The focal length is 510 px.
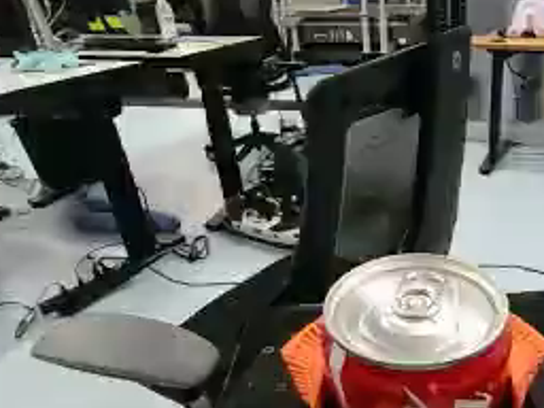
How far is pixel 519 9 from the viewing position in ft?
7.978

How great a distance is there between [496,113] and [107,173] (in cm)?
198.5

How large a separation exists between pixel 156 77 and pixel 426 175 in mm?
1461

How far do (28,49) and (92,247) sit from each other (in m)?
0.833

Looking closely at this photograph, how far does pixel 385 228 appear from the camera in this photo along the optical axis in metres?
0.606

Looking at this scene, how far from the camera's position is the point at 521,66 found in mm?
2790

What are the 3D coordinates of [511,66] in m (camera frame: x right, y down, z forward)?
(1.400, -0.827, 2.822)

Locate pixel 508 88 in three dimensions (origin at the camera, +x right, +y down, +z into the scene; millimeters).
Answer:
(1416, -715, 2876)

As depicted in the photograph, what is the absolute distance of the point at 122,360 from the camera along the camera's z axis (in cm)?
74.2

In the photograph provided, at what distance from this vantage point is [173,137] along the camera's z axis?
401.5cm

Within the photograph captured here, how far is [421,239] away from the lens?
63.8 cm

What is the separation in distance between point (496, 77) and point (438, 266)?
9.278 ft

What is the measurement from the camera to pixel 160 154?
12.038ft

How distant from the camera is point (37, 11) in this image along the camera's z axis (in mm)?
2084

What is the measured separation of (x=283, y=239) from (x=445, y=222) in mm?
1443

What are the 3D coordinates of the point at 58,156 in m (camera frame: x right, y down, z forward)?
(-1.133, -0.248, 3.251)

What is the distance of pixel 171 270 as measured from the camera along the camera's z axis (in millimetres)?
2189

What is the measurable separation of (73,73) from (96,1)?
0.436 meters
